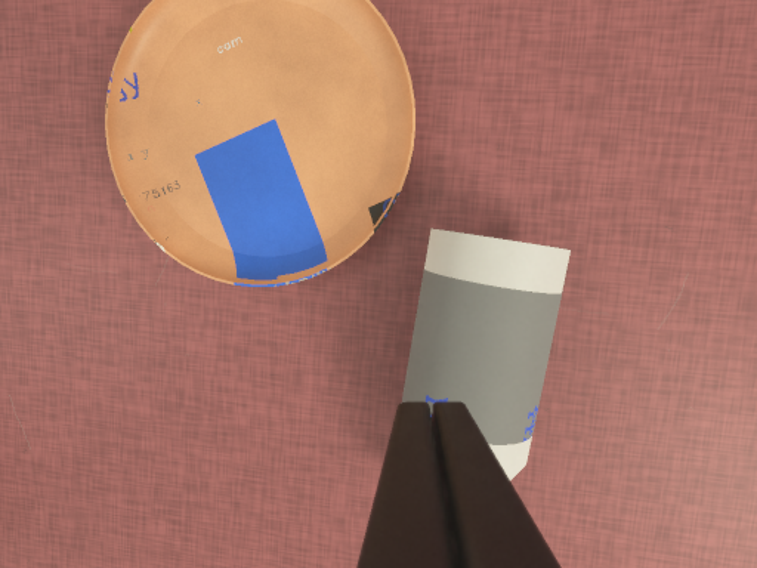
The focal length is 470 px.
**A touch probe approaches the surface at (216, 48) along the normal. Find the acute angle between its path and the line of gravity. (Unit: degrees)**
0 deg.

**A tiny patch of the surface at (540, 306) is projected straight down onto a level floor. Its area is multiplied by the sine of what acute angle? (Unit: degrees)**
53 deg.

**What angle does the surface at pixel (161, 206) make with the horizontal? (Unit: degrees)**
25 deg.

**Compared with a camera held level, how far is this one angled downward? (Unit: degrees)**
80 deg.

